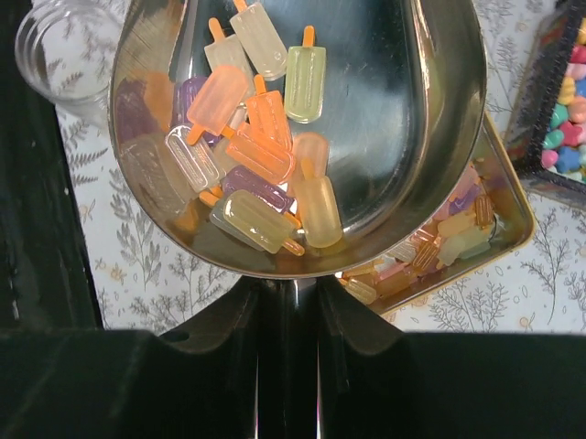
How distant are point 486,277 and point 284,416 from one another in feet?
0.960

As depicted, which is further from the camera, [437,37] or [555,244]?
[555,244]

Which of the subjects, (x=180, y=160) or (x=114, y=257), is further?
(x=114, y=257)

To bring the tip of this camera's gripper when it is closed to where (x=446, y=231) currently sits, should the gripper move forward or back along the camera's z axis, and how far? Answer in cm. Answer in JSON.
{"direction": "forward", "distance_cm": 16.9}

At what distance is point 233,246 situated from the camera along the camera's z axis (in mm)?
119

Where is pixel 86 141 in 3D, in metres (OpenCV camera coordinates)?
(-0.184, -0.073, 0.317)

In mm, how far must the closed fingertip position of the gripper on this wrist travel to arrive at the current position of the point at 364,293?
177

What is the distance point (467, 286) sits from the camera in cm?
33.4

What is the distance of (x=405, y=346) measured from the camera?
39mm

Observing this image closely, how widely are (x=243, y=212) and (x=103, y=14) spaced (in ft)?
1.022

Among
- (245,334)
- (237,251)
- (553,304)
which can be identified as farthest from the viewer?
(553,304)

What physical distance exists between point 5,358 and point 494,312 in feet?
1.238

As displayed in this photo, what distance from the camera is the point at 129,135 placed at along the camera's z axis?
11.7cm

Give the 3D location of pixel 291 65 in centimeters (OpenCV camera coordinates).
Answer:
(-0.1, -5.5, 12.5)

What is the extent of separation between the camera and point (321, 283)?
0.115 m

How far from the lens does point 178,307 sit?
0.319 m

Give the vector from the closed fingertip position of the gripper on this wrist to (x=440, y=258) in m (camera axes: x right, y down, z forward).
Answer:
(0.131, 0.011, 0.165)

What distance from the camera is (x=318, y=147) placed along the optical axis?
128mm

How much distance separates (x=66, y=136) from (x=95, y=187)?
0.052 meters

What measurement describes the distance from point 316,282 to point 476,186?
0.855 ft

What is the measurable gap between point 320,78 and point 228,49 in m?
0.034

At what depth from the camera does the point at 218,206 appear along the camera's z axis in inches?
4.92

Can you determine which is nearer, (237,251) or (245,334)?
(245,334)

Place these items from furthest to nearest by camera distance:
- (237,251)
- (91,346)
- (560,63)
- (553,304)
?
(553,304)
(560,63)
(237,251)
(91,346)

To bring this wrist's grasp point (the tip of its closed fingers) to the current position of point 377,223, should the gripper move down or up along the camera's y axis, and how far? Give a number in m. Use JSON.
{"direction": "up", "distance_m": 0.019}

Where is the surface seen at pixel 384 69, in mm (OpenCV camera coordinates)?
(33, -56, 129)

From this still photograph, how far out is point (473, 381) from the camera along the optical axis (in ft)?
0.102
